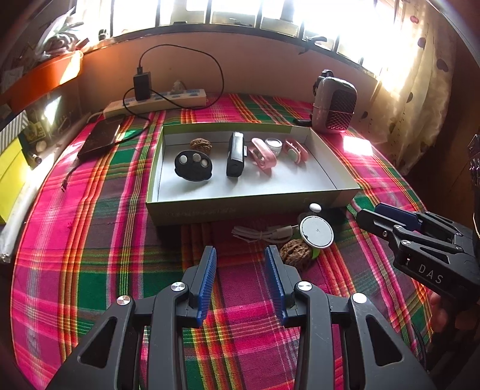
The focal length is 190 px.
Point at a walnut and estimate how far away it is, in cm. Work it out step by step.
Location: (202, 145)
Edge pixels: (190, 141), (211, 149)
Apparent size = √((211 − 190)² + (149 − 141)²) = 22 px
Actual size ≈ 2.9 cm
Depth = focal length × actual size ÷ apparent size = 190 × 2.9 ÷ 22 = 25.0 cm
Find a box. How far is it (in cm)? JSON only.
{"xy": [322, 180], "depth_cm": 24.9}
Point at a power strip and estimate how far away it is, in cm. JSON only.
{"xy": [190, 98], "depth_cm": 36.0}
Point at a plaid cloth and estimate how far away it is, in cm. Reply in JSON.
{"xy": [92, 245], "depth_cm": 14.2}
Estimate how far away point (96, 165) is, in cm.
21.5
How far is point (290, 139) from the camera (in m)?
0.276
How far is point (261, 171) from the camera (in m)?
0.241
